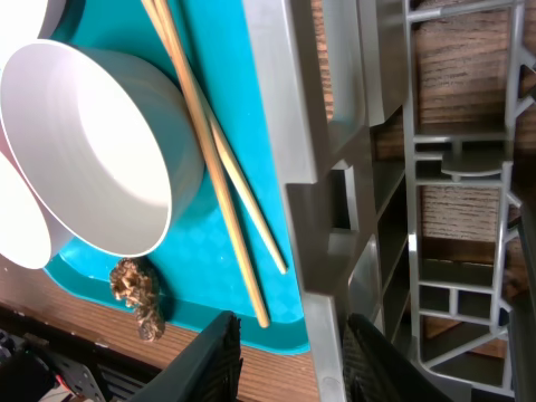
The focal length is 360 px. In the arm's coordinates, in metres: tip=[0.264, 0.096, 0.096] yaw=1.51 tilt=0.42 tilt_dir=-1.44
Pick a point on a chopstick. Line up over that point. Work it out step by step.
Chopstick: at (170, 38)
Where the gripper would land: (372, 183)
Error right in the image ≈ -0.104 m
Error up in the image ≈ 0.060 m
Image right, in the arm's axes = (cos(yaw), sin(yaw)) = (cos(1.51), sin(1.51)) = (0.061, 0.998)
Image up, in the arm's axes = (-sin(yaw), cos(yaw)) = (-0.998, 0.061)
Move = error right * image right + error up * image up = -0.104 * (0.061, 0.998) + 0.060 * (-0.998, 0.061) = (-0.066, -0.100) m
Goal = tip + move = (0.264, 0.096) + (-0.066, -0.100) = (0.198, -0.004) m
Length of the move = sqrt((-0.066)^2 + (-0.100)^2) = 0.120 m
Already lined up (within 0.02 m)? 0.120 >= 0.02, so no
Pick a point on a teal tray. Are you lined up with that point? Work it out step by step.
Teal tray: at (105, 24)
Where the gripper would land: (372, 183)
Error right in the image ≈ -0.158 m
Error up in the image ≈ 0.065 m
Image right, in the arm's axes = (cos(yaw), sin(yaw)) = (cos(1.51), sin(1.51)) = (0.061, 0.998)
Image up, in the arm's axes = (-sin(yaw), cos(yaw)) = (-0.998, 0.061)
Move = error right * image right + error up * image up = -0.158 * (0.061, 0.998) + 0.065 * (-0.998, 0.061) = (-0.075, -0.154) m
Goal = tip + move = (0.264, 0.096) + (-0.075, -0.154) = (0.189, -0.058) m
Length of the move = sqrt((-0.075)^2 + (-0.154)^2) = 0.171 m
Lined up (within 0.02 m)? 0.171 >= 0.02, so no
